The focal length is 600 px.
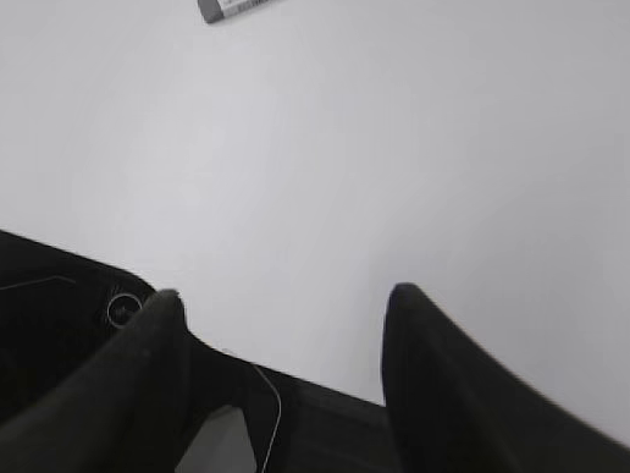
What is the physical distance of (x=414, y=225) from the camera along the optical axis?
0.303 m

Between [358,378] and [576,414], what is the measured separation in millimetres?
107

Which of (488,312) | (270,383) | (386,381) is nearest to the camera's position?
(386,381)

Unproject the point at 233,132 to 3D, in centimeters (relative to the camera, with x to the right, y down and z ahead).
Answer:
(-4.2, -5.3, 30.5)

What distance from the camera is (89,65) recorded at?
0.306 m

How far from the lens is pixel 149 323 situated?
0.330 ft

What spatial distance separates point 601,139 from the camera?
305mm

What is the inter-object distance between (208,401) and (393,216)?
0.694 meters

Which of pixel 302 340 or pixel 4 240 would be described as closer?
pixel 302 340

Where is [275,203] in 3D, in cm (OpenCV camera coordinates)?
(-2.0, -1.7, 30.4)

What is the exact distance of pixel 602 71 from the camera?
30.6 centimetres

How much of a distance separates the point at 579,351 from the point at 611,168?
92 millimetres

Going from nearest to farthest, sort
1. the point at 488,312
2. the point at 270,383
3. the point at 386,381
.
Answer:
the point at 386,381 → the point at 488,312 → the point at 270,383

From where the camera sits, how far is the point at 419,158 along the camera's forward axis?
30.4 cm

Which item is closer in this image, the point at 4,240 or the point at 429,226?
the point at 429,226

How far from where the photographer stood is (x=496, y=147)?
0.999 feet

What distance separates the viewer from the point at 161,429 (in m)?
0.100

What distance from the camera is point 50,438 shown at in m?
0.071

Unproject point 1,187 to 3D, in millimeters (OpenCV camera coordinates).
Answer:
(-161, -25, 304)

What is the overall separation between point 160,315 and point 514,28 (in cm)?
26.9

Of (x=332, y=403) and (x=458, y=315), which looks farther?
(x=332, y=403)

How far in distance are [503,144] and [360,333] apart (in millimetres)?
119
